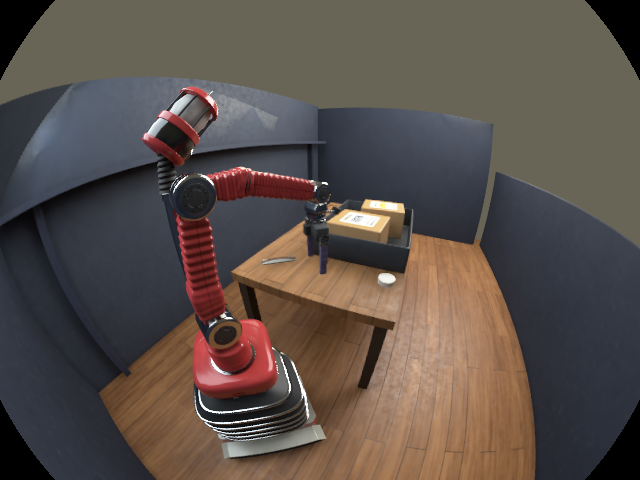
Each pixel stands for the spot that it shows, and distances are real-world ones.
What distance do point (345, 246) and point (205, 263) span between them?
3.195 feet

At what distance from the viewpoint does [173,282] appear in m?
1.65

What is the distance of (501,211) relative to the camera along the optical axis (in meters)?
2.43

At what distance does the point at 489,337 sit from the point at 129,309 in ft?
10.72

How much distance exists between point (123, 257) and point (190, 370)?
1.04m

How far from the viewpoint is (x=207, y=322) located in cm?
52.1

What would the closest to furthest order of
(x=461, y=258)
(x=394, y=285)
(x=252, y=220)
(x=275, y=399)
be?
(x=275, y=399), (x=394, y=285), (x=252, y=220), (x=461, y=258)

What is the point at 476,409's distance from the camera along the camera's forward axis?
36.18 inches

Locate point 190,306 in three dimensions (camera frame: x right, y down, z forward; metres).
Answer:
(-1.327, 0.681, 1.862)

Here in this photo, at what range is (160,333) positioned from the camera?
59.55 inches

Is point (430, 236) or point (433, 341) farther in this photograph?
point (430, 236)

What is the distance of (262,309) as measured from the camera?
2042 millimetres

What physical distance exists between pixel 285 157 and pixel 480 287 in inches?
128.18

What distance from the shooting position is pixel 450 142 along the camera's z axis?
2831 millimetres

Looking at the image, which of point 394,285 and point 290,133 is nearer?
point 394,285

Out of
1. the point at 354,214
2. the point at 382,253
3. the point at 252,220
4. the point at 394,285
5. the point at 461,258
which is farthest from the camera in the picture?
the point at 461,258

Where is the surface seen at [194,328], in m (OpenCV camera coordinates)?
(-1.214, 0.856, 1.719)

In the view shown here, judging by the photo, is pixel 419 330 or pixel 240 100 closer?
pixel 419 330

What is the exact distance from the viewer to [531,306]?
131.1 cm

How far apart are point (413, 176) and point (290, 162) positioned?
206.5 centimetres

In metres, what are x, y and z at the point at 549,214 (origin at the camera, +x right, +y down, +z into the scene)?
(2.210, -0.246, 1.213)

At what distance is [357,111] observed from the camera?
3266 millimetres

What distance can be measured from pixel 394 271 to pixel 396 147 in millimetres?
2792
